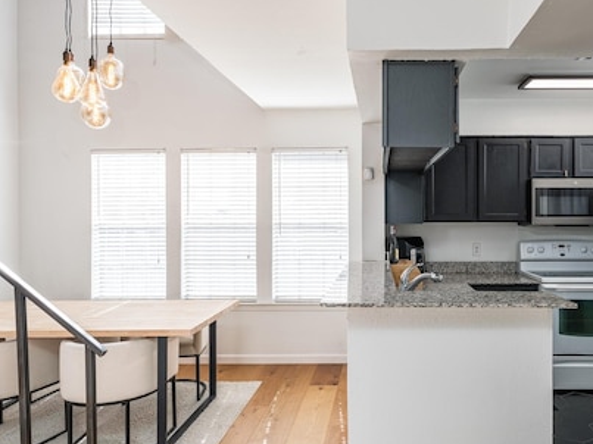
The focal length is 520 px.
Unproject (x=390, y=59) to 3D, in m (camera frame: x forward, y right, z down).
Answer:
(2.43, 0.44, -0.75)

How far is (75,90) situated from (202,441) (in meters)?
2.23

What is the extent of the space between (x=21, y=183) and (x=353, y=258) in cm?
332

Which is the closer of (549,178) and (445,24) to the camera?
(445,24)

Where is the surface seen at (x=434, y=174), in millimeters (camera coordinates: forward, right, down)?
(4422, 1202, -410)

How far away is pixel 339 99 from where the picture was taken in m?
4.76

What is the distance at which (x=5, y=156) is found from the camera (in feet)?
16.9

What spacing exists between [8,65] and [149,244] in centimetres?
209

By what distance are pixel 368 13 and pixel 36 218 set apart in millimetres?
4242

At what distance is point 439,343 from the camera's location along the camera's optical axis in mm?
1963

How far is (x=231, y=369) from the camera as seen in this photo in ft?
16.3

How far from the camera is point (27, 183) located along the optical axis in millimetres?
5322

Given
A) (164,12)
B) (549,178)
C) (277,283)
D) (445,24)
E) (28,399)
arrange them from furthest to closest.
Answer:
(277,283) > (549,178) > (164,12) > (445,24) > (28,399)

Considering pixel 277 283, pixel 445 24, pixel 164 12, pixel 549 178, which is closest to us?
pixel 445 24

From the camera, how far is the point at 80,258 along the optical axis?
17.3ft

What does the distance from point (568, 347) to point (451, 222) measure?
140cm

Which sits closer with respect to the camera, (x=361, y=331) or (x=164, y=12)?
(x=361, y=331)

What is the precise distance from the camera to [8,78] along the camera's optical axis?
5.21 m

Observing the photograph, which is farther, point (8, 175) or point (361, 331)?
point (8, 175)

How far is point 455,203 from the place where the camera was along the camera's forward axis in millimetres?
4392

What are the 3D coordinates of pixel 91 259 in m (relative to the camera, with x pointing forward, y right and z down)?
(5.27, -1.99, 0.38)

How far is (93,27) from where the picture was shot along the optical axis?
5310 mm

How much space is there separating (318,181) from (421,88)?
2.75 metres
